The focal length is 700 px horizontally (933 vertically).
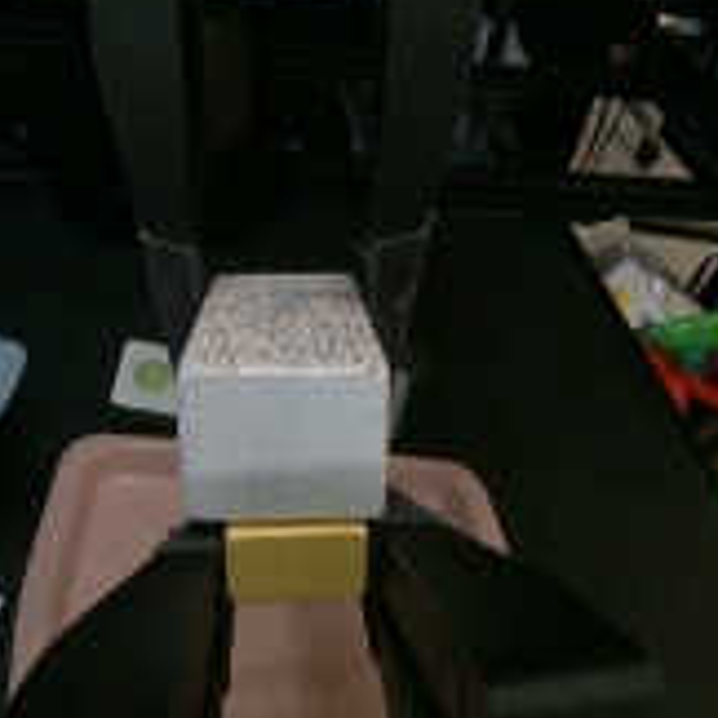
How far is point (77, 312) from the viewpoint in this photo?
0.415 metres

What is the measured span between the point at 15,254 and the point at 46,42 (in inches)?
9.94

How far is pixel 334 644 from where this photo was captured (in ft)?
1.038

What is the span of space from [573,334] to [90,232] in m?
0.340

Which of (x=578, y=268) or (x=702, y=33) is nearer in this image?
(x=578, y=268)

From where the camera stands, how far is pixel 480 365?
465mm

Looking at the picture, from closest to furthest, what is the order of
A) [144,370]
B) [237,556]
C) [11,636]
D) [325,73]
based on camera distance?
[237,556] → [11,636] → [144,370] → [325,73]

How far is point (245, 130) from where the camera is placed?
0.546 m

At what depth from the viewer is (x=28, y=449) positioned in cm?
34.5

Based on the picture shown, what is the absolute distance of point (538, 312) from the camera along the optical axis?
0.515 meters

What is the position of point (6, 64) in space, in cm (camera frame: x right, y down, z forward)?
(-31.1, -19.7, 59.0)

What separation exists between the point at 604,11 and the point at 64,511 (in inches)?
27.56

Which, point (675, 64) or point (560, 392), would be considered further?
point (675, 64)

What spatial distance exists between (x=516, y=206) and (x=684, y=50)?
24.6 centimetres

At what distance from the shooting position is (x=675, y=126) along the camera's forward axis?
27.17 inches

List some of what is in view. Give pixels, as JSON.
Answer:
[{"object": "yellow egg slab", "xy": [294, 565]}]

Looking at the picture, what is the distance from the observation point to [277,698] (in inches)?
11.58

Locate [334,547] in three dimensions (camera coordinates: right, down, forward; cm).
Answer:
(-0.4, 2.4, 11.7)
